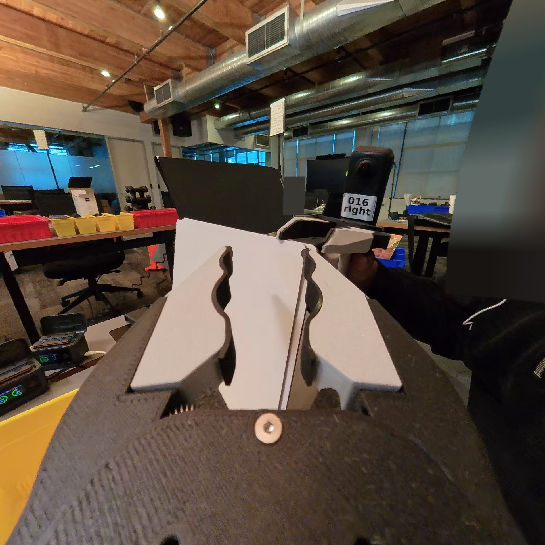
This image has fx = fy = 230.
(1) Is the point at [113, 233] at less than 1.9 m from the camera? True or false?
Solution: True
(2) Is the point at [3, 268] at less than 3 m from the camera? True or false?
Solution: True
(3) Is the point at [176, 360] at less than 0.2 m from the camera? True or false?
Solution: True
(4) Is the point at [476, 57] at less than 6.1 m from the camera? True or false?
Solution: True
